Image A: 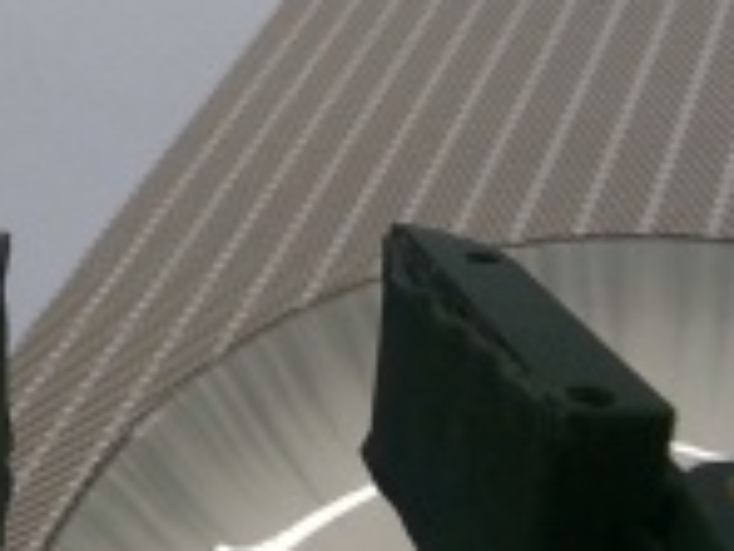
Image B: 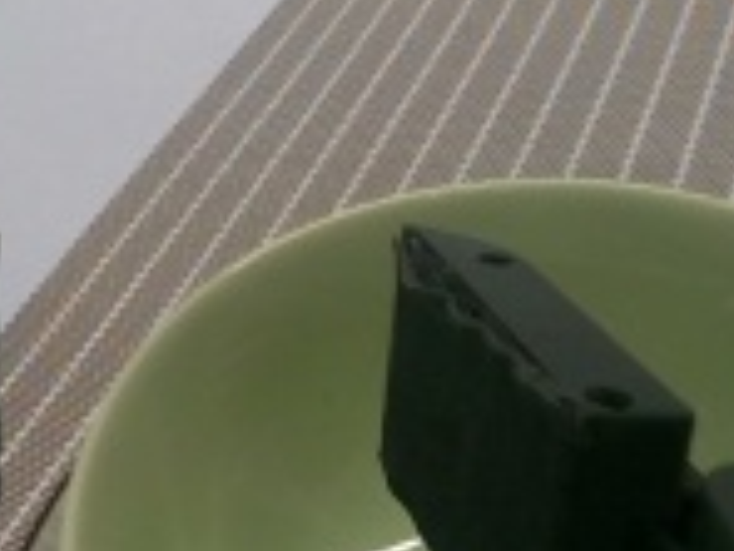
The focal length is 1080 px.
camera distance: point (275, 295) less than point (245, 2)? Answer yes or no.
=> Yes.
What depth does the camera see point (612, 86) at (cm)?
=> I'd estimate 32.6 cm.
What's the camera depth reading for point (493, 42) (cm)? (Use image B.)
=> It's roughly 34.9 cm from the lens.
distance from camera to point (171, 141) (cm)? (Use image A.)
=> I'd say 30.6 cm.
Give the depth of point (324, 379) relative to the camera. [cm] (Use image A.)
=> Point (324, 379) sits about 20.4 cm away.
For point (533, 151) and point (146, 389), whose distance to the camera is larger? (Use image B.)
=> Point (533, 151), it's more distant.
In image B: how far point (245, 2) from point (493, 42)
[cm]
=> Somewhere around 9.0 cm.
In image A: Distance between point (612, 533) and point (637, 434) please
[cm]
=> Best guess: 0.7 cm.
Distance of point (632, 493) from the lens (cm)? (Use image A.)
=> I'd estimate 7.7 cm.
